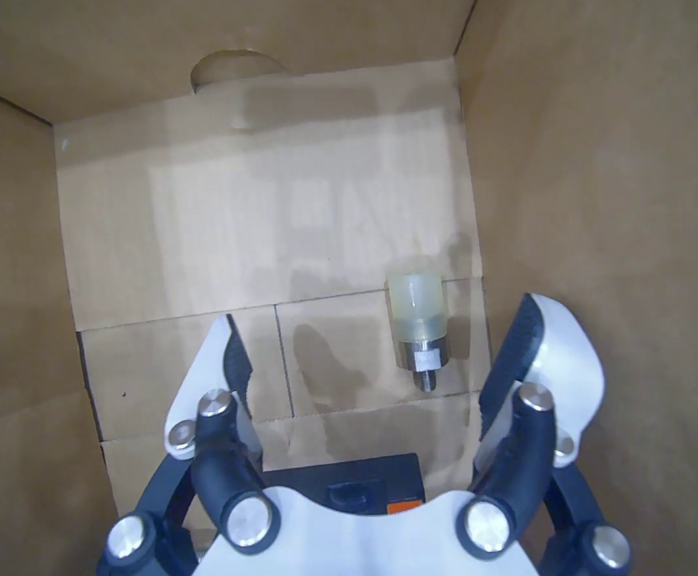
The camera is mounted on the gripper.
Q: What's the camera depth reading for the spot at pixel <204, 264>? Use m. No need to be exact. Tell me briefly.
A: Roughly 0.17 m from the viewpoint.
Q: What's the camera depth reading for the small cylinder at <418, 327>? Use m. No need to be exact. Tell me briefly.
A: Roughly 0.16 m from the viewpoint.
Q: What's the camera depth reading for the spot at pixel <78, 9>? Use m. No need to be exact. Tell me briefly.
A: Roughly 0.11 m from the viewpoint.
Q: What's the camera depth reading for the spot at pixel <375, 181>? Use m. No need to be exact. Tell me briefly.
A: Roughly 0.17 m from the viewpoint.
Q: What's the camera depth reading for the spot at pixel <312, 118>? Use m. No need to be exact. Tell me briefly.
A: Roughly 0.17 m from the viewpoint.
